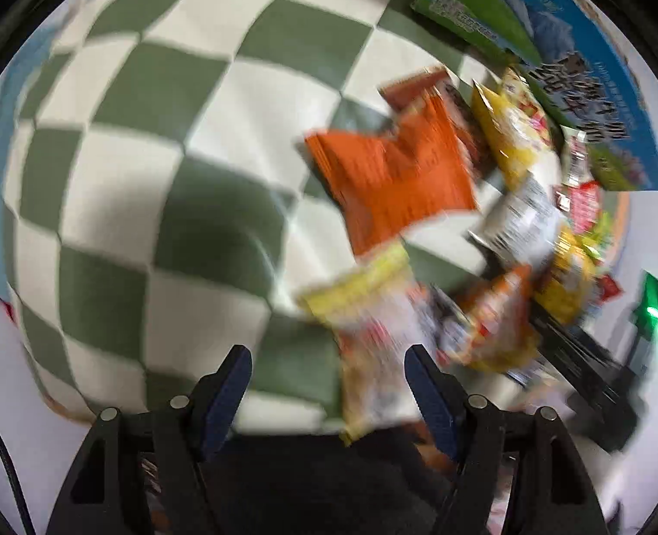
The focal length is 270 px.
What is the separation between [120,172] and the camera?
0.393 feet

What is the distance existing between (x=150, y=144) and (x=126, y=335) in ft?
0.445

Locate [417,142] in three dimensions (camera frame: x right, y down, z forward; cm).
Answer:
(6.0, -8.5, 16.0)

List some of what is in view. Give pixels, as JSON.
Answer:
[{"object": "blurred yellow-edged packet", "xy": [368, 330]}]

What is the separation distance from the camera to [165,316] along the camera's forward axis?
15.6 cm

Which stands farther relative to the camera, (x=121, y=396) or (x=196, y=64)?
(x=121, y=396)

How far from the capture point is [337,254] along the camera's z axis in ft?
0.609

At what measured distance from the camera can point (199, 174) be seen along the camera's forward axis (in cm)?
14.3

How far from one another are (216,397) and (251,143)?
136mm

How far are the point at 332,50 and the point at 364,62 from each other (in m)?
0.024

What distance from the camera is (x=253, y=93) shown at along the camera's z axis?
0.440ft

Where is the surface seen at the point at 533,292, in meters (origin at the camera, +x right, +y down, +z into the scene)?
(0.202, 0.023, 0.206)

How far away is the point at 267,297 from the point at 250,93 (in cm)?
13.4

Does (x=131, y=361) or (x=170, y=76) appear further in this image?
(x=131, y=361)

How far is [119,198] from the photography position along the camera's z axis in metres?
0.125

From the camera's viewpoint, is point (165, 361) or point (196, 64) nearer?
point (196, 64)

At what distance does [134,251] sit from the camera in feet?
0.461

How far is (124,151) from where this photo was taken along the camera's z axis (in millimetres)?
118
